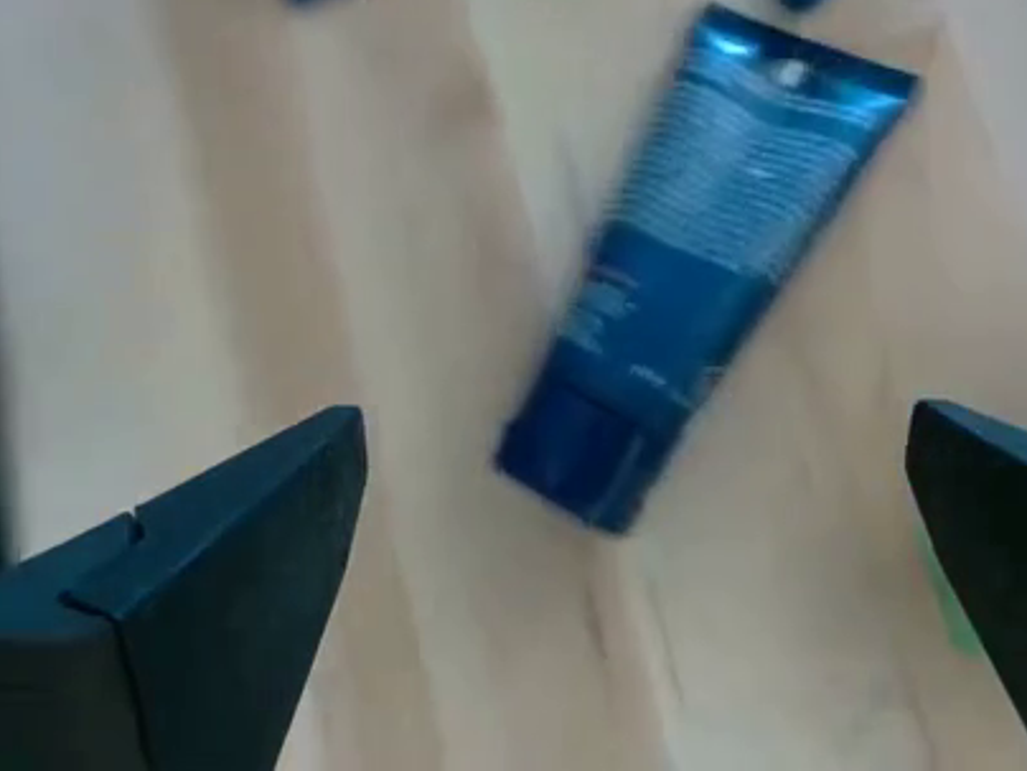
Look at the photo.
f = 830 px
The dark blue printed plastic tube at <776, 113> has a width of 3.4 cm.
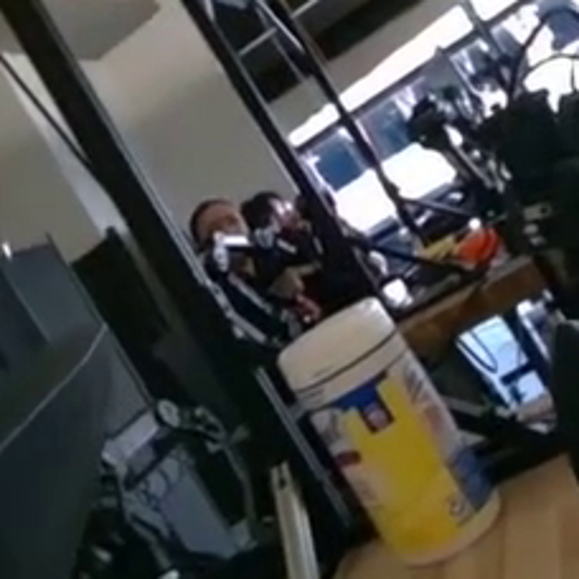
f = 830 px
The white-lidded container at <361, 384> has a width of 10.2 cm.
